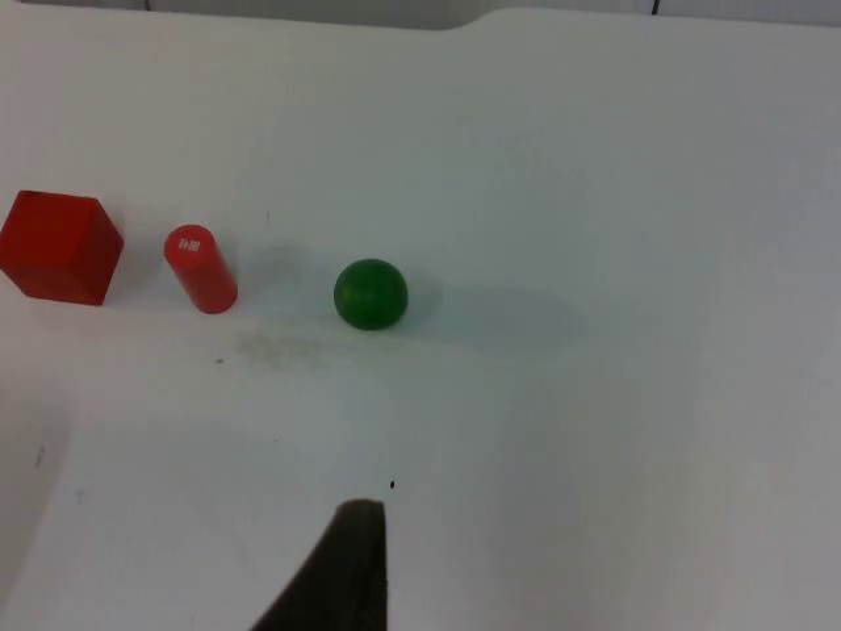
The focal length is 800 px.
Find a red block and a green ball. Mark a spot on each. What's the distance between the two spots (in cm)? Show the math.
Red block: pixel (59, 239), depth ≈ 46.8 cm
Green ball: pixel (369, 295), depth ≈ 46.5 cm
Difference in the image plane ≈ 18.2 cm
Depth difference = 46.8 − 46.5 = 0.3 cm
Distance = √(difference in the image plane² + depth difference²) = √(18.2² + 0.3²) = 18.2 cm
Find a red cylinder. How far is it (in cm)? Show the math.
Position in the image: (191, 250)
Edges: (180, 281), (221, 257)
Size in the image = √((221 − 180)² + (281 − 257)²) = 48 px
Physical size ≈ 2.7 cm
Distance = focal length × physical size ÷ size in the image = 800 × 2.7 ÷ 48 = 45.0 cm
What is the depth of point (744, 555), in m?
0.43
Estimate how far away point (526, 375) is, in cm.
48.0
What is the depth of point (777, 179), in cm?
53.9
